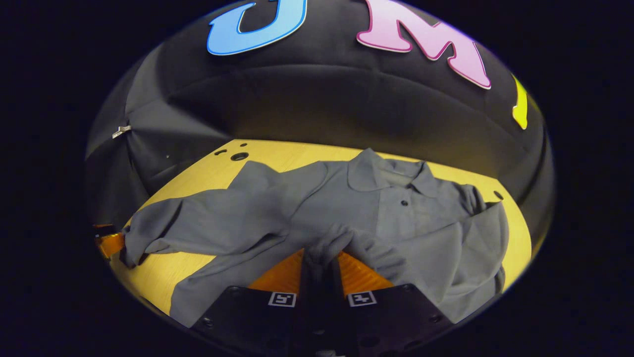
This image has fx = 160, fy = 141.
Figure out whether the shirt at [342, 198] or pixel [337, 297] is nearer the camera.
pixel [337, 297]
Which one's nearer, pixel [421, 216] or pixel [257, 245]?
pixel [257, 245]
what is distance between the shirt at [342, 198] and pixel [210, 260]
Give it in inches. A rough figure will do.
9 inches
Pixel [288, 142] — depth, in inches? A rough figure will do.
18 inches
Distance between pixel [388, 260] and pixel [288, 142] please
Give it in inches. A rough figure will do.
17 inches
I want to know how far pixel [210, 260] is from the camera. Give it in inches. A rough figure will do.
6 inches
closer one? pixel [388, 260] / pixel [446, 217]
pixel [388, 260]
